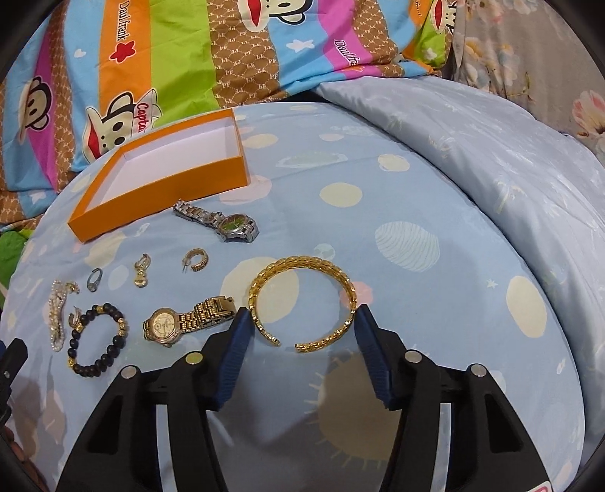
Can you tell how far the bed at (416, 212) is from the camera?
It's about 6.8 inches away.
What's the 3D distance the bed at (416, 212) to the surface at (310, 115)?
10.4 inches or so.
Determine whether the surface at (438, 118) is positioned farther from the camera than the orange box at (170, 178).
Yes
